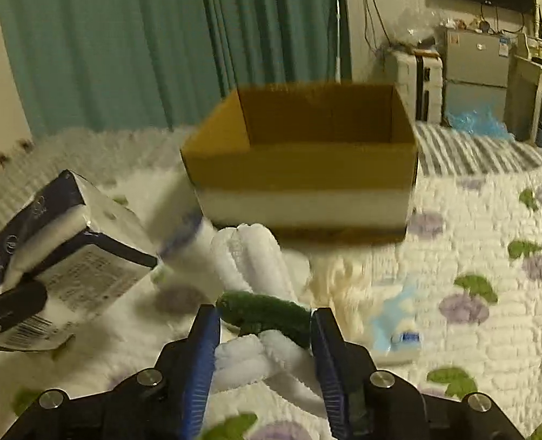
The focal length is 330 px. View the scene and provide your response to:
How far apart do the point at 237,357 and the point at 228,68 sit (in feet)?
7.54

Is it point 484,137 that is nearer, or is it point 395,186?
point 395,186

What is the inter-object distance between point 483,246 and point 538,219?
0.10 meters

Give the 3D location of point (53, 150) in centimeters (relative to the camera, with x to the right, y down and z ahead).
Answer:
(-46.8, -15.3, 59.9)

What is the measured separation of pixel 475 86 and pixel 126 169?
1774 millimetres

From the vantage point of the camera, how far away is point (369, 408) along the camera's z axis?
0.07 metres

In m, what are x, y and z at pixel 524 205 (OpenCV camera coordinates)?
(0.318, -0.020, 0.329)

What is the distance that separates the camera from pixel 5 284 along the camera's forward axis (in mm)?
125

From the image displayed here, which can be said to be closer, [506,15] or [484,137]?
[484,137]

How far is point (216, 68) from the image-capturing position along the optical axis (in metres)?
2.11

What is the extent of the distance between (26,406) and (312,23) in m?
2.28

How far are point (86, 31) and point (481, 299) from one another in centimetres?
141.2

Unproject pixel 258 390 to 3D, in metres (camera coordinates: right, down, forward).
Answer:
(-0.009, 0.123, 0.219)

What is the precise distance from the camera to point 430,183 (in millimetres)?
397

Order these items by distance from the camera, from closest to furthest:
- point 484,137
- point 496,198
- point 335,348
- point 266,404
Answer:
point 335,348 → point 266,404 → point 496,198 → point 484,137

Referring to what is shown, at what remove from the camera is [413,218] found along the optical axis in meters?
0.36

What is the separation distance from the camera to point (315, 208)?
313mm

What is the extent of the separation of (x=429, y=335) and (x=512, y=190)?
255 millimetres

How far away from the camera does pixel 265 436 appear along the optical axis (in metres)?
0.18

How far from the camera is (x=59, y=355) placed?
10.18 inches

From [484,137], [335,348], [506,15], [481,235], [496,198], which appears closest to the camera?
[335,348]

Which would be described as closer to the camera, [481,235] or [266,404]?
[266,404]

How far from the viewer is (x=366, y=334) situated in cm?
23.9
